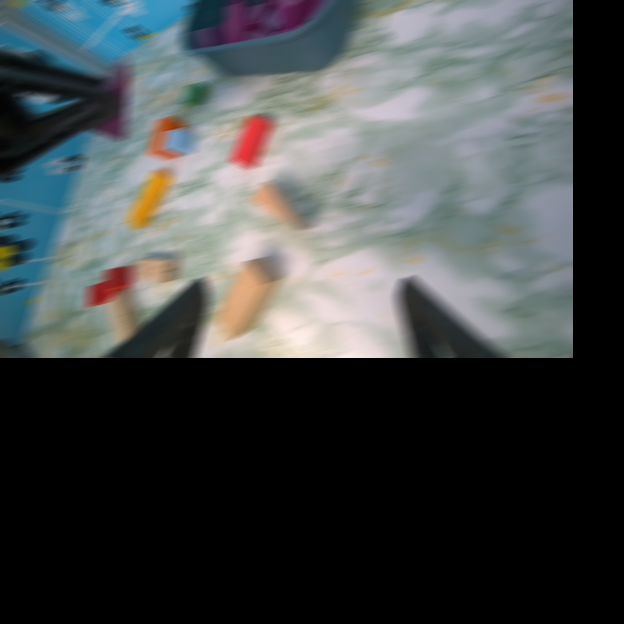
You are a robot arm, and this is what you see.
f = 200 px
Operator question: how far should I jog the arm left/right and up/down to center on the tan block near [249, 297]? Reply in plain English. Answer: Move the gripper 0.044 meters left and 0.083 meters down.
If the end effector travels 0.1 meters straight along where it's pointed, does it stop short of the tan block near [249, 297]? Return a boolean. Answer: false
